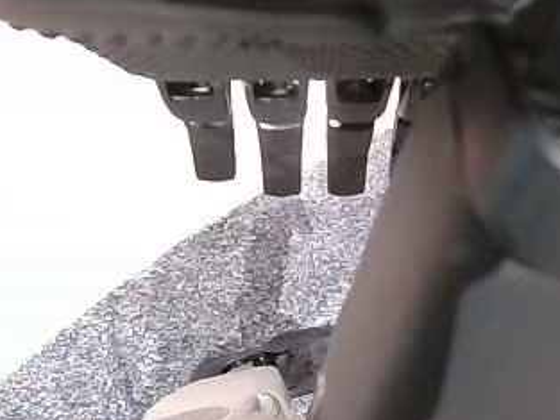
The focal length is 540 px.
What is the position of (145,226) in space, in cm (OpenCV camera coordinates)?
(-15.1, 1.8, 63.0)

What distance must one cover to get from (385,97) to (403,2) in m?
0.06

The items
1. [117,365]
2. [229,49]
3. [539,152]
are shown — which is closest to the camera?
[539,152]

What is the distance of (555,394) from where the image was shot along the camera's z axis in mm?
65

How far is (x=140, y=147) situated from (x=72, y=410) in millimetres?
296

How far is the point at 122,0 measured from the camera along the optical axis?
0.210 feet

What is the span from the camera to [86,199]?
0.64 metres

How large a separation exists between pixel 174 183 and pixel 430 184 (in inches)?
23.17

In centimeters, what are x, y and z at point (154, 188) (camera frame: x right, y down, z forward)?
(-14.3, -2.5, 63.7)

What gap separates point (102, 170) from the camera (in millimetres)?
640

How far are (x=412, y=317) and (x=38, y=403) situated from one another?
0.63m

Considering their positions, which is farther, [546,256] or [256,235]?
[256,235]

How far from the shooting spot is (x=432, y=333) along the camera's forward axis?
0.226 ft

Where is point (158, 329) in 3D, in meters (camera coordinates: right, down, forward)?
(-0.134, 0.133, 0.616)

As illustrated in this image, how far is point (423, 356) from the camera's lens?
7.1cm

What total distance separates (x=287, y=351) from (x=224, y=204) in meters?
0.18

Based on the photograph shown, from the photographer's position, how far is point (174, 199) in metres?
0.64

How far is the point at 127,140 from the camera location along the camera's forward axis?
25.46 inches

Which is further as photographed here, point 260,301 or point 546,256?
point 260,301

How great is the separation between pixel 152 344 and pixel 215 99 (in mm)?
525

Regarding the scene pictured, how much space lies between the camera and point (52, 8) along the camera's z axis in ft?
0.21

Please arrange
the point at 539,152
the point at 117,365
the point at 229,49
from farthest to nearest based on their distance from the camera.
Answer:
the point at 117,365 → the point at 229,49 → the point at 539,152
